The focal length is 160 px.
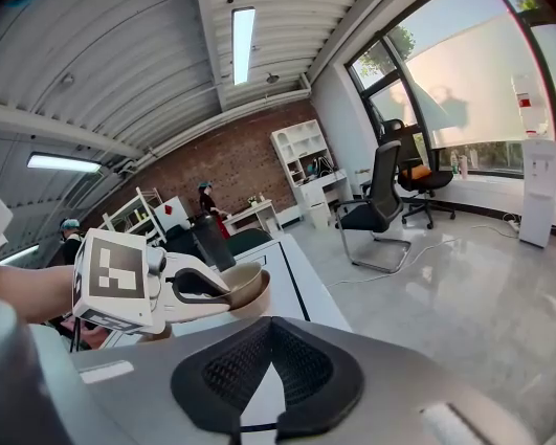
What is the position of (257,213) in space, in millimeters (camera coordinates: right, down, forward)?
(-381, -174, 2875)

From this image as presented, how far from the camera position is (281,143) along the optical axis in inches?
117.28

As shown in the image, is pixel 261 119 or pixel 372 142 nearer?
pixel 372 142

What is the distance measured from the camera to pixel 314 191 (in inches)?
110.59

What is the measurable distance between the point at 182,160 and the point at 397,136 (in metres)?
3.627

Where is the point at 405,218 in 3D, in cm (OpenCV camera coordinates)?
(165.0, -8.4, 175.6)

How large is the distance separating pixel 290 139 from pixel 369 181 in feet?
5.434

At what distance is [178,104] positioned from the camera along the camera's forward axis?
5.985 ft

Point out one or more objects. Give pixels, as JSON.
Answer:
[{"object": "bowl", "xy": [249, 280]}]

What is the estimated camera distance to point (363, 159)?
2.631 m

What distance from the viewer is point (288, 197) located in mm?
3428

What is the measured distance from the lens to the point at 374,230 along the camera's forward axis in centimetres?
110.6

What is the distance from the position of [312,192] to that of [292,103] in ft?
7.048

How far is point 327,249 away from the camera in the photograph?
1.944m

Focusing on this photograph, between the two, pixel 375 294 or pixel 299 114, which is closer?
pixel 375 294

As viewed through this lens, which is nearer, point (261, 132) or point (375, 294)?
point (375, 294)

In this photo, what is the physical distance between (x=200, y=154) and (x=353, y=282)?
3.375m

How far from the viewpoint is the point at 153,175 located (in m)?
2.771
